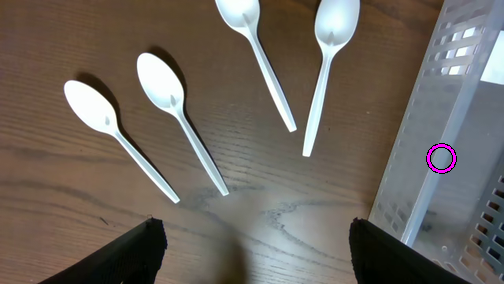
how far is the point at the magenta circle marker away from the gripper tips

I'd put it at 0.157 m.

